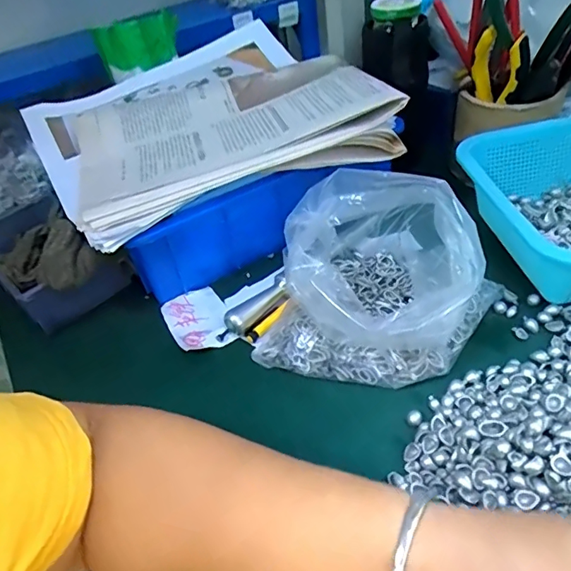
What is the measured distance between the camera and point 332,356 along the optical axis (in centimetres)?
37.7

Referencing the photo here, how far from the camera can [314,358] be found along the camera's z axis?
1.242 feet

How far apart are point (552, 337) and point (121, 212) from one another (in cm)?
34.7

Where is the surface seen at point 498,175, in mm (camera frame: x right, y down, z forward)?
(197, -101, 466)

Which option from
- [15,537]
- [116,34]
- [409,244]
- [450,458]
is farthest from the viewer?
[116,34]

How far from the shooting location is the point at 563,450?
0.282 meters

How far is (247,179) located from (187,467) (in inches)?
9.84

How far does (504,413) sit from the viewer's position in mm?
314

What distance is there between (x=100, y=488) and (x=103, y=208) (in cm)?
23.0

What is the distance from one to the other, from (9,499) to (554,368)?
335 mm

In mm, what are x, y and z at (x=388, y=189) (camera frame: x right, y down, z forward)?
(81, -75, 395)

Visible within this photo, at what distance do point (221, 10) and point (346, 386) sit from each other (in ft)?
5.884

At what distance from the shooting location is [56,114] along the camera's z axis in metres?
0.608

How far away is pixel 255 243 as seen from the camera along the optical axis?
1.620 feet

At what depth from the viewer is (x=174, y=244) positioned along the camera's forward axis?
1.405 ft

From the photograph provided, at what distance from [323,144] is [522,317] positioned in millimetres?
210

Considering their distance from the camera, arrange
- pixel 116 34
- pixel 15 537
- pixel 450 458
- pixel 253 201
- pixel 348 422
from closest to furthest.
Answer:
pixel 15 537 < pixel 450 458 < pixel 348 422 < pixel 253 201 < pixel 116 34

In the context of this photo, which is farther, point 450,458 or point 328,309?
point 328,309

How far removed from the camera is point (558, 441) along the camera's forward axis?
288 millimetres

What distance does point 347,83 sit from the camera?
0.450 metres

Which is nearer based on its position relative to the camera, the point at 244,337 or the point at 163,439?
the point at 163,439

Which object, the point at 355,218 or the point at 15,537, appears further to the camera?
the point at 355,218

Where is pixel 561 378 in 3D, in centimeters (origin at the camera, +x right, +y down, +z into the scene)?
(18.8, 6.3, 34.2)
